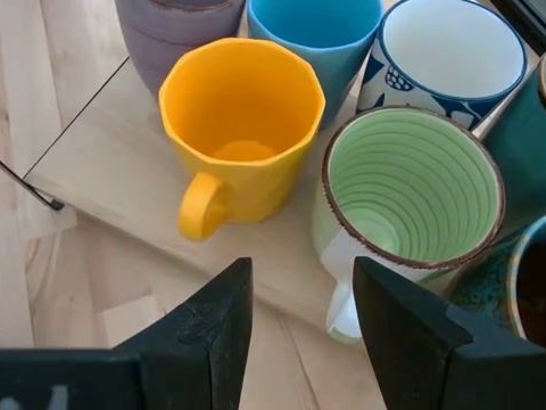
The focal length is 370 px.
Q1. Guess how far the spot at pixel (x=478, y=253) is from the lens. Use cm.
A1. 16.8 centimetres

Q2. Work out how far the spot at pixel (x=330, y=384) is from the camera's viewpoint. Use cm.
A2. 27.5 centimetres

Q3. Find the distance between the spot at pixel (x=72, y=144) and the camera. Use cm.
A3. 30.1 centimetres

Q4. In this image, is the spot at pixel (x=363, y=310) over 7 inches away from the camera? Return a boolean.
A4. false

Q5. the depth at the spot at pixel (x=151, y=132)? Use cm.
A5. 31.0 centimetres

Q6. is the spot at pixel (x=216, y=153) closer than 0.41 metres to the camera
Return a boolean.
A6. true

